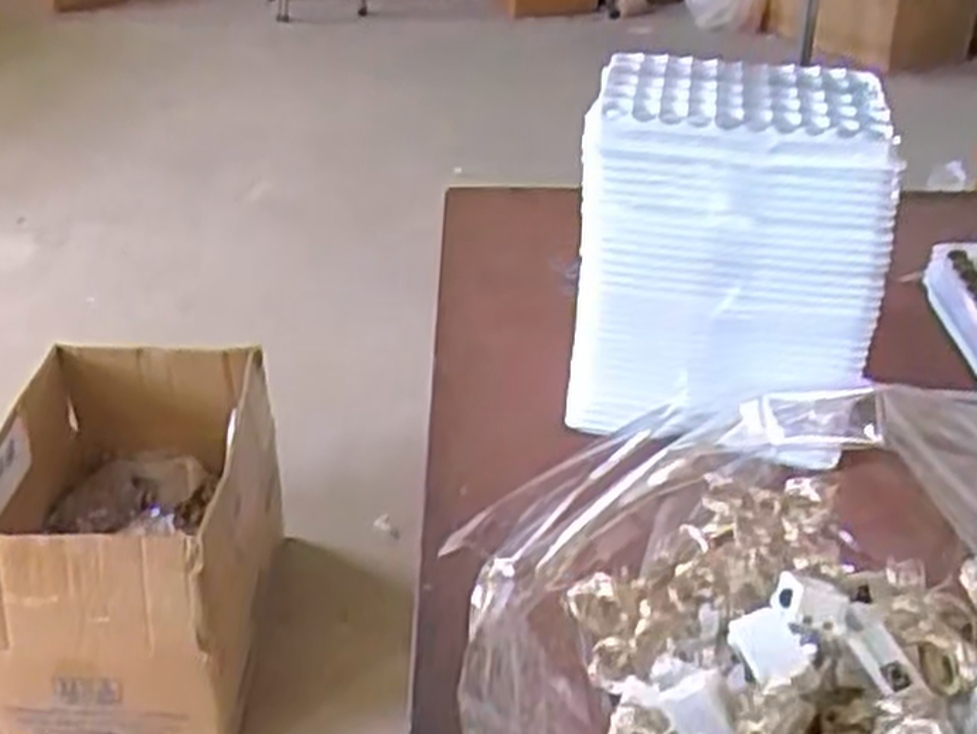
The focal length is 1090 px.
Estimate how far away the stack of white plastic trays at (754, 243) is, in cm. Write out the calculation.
Edge pixels: (718, 57), (718, 409)
Physical size ≈ 16.4 cm
Size in the image = 409 − 57 = 352 px
Distance = focal length × physical size ÷ size in the image = 1090 × 16.4 ÷ 352 = 50.8 cm
